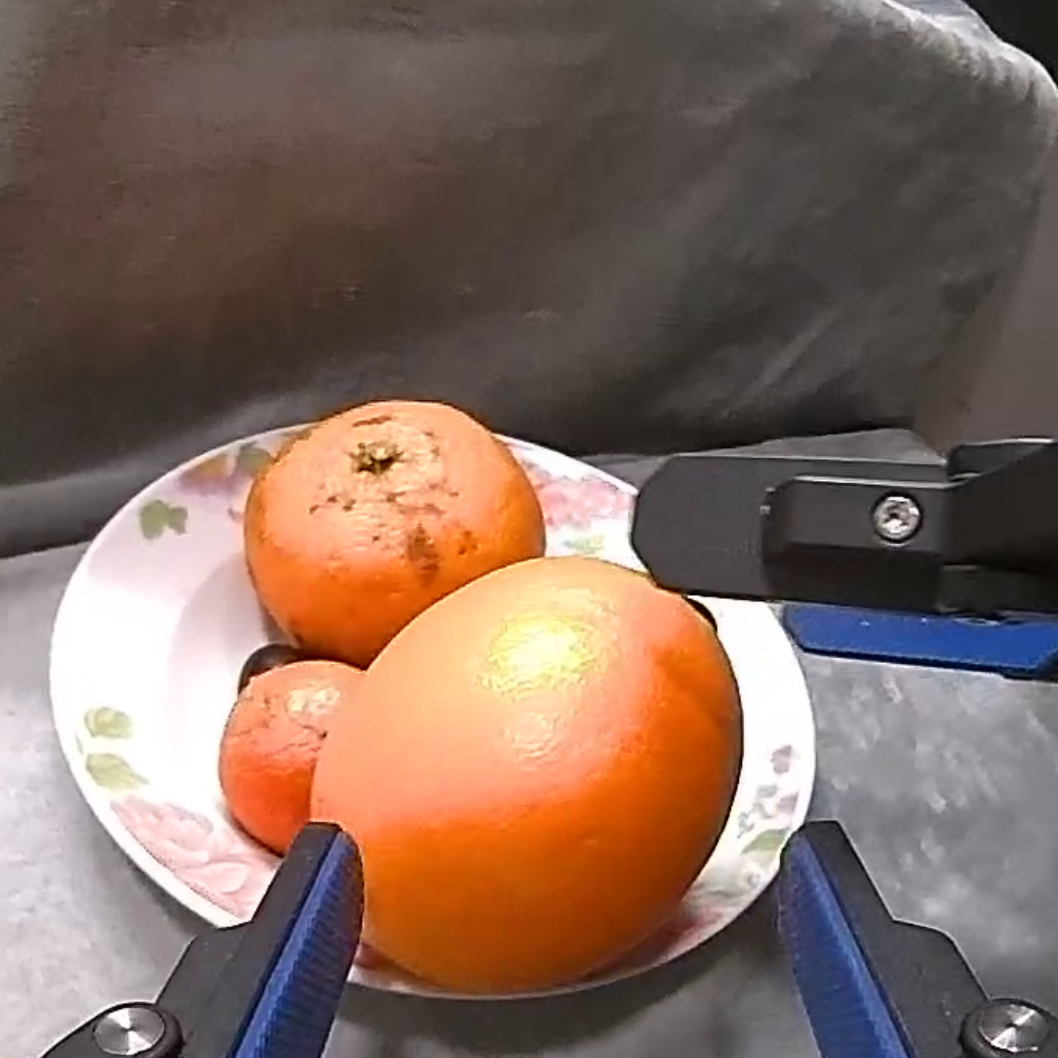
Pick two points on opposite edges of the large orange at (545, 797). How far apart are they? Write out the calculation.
Actual span ≈ 6.2 cm
Opposite edges: (457, 592), (615, 958)
Apparent span = √((615 − 457)² + (958 − 592)²) = 399 px
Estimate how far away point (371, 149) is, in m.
0.233
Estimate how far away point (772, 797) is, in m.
0.211
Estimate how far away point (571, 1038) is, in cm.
18.1
